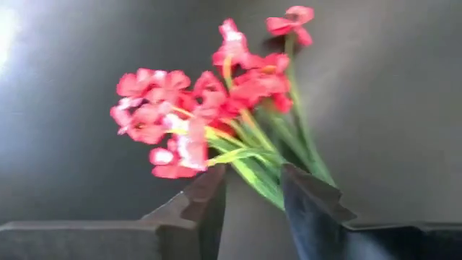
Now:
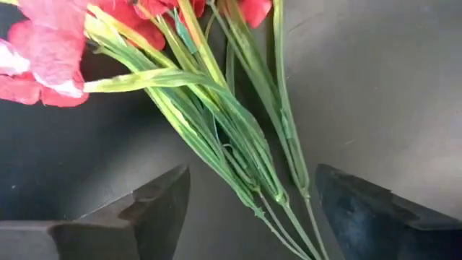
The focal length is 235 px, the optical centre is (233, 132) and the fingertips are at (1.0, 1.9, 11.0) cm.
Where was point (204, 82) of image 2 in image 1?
[263, 152]
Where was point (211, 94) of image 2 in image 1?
[268, 158]
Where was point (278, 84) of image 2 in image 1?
[306, 144]
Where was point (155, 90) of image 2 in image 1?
[232, 161]
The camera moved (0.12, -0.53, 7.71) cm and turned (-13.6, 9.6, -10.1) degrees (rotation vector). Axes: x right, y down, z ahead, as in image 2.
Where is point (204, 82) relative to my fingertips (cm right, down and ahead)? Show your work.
Same point in image 1: (263, 152)
Lens distortion: small, but there's too little parallax to triangulate reliably
Depth by eye: about 9.9 cm
Right of the camera = (x - centre x) * depth / focal length = (204 - 233) * 9.9 / 235 = -1.2 cm
Down from the camera = (y - centre y) * depth / focal length = (82 - 132) * 9.9 / 235 = -2.1 cm
Offset = (right, down, depth) - fingertips = (-1.2, -2.1, 9.9) - (1.0, 1.9, 11.0) = (-2.2, -4.0, -1.1) cm
If I closed now, would that point be between the fingertips? no
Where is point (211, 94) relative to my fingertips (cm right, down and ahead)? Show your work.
Same point in image 1: (268, 158)
Lens distortion: small, but there's too little parallax to triangulate reliably
Depth by eye: about 11.1 cm
Right of the camera = (x - centre x) * depth / focal length = (211 - 233) * 11.1 / 235 = -1.0 cm
Down from the camera = (y - centre y) * depth / focal length = (94 - 132) * 11.1 / 235 = -1.8 cm
Offset = (right, down, depth) - fingertips = (-1.0, -1.8, 11.1) - (1.0, 1.9, 11.0) = (-2.0, -3.7, 0.1) cm
If I closed now, would that point be between the fingertips? no
